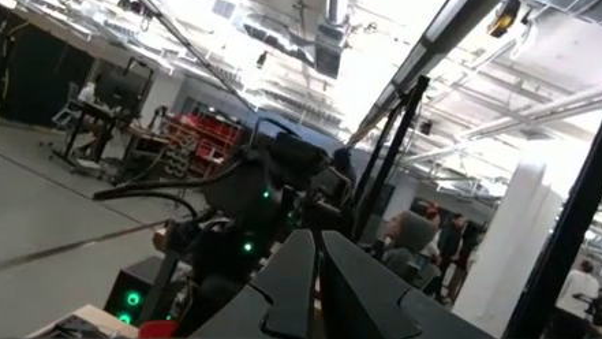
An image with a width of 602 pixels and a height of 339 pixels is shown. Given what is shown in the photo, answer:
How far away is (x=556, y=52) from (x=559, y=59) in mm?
111

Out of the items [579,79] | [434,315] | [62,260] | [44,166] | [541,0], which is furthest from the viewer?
[44,166]

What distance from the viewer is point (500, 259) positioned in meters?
4.781

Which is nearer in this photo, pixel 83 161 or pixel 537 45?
pixel 537 45

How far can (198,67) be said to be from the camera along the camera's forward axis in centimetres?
601.4

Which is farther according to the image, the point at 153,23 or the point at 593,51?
the point at 153,23

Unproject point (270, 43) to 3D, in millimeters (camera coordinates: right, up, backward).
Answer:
(-401, 1645, -5789)

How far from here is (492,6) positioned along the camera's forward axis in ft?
7.234

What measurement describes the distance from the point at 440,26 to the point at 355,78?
125.88 inches

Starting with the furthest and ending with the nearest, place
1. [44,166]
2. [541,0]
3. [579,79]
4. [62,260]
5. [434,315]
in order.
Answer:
1. [44,166]
2. [579,79]
3. [62,260]
4. [541,0]
5. [434,315]

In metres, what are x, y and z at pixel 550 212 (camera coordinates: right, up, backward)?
(2.622, -0.455, -4.734)

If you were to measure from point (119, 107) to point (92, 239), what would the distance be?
2555 millimetres

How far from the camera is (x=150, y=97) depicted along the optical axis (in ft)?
20.093

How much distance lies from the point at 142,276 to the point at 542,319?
79.70 inches

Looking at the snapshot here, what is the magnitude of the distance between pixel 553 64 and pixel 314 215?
4.404m

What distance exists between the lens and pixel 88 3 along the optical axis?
572.2 cm

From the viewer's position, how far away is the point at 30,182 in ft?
15.658

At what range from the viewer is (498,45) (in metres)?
3.891

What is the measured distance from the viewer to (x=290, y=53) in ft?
19.121

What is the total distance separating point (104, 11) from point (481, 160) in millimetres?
5289

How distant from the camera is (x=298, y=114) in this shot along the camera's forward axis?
5.985m

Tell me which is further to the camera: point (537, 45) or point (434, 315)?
point (537, 45)

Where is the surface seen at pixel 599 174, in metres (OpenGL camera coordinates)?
(0.489, -0.008, -0.741)
